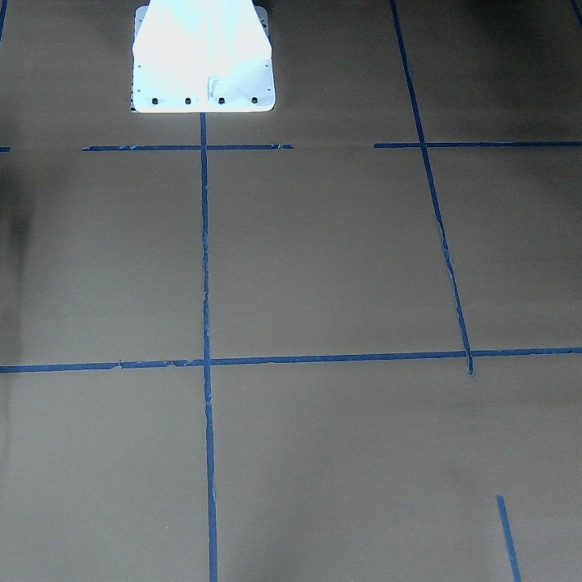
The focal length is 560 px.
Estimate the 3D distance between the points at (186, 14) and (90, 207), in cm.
35.8
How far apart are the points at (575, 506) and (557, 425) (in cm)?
11.1
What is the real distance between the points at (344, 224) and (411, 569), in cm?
52.6
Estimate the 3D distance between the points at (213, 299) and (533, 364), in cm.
50.0
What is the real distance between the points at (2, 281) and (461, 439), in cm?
73.3
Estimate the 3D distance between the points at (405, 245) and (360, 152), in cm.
20.0
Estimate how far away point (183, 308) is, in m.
0.869
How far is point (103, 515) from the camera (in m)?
0.744
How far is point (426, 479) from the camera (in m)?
0.778
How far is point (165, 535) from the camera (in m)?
0.734
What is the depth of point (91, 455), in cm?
77.6
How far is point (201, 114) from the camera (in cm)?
102.1
